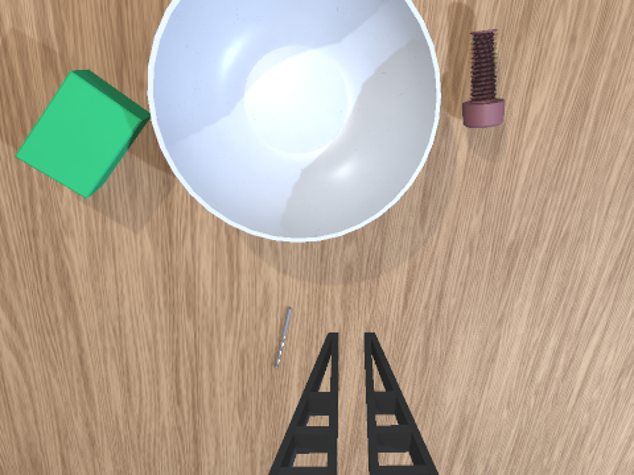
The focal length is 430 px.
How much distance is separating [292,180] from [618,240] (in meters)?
0.333

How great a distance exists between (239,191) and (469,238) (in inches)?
8.24

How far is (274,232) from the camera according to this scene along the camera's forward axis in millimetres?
302

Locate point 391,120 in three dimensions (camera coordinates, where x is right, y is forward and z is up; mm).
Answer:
(55, 311, 86)

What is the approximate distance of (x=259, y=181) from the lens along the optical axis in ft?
1.051

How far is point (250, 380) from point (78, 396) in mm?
144

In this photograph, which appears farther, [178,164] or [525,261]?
[525,261]

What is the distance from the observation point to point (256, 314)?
38.0 cm

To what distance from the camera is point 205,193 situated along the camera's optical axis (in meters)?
0.289

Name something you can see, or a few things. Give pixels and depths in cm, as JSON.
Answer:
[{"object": "bolt", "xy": [484, 85], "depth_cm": 30.6}, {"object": "block", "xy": [83, 132], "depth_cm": 27.6}, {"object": "bowl", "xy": [295, 110], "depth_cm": 31.5}]

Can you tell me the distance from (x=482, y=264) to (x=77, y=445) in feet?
1.337

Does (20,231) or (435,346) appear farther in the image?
(435,346)

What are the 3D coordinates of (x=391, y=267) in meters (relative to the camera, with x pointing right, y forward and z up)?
(0.068, 0.381, -0.027)

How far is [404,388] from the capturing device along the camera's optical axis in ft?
1.436

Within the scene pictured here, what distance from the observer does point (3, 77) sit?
28.9 centimetres

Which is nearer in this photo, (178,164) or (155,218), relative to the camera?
(178,164)

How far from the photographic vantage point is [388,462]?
18.73 inches

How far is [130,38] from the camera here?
28.9 centimetres
